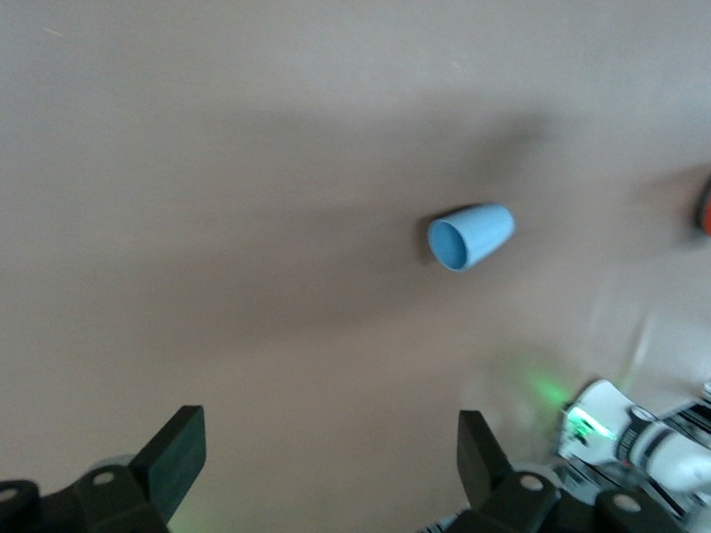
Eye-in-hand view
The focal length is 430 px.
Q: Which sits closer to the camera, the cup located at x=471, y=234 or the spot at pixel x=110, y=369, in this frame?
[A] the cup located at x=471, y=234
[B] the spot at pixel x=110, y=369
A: B
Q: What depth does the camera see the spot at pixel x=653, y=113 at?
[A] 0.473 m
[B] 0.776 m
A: B
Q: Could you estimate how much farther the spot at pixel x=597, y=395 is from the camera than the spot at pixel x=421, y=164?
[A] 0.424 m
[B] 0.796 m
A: A
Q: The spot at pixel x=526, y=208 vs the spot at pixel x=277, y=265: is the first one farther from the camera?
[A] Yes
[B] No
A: A
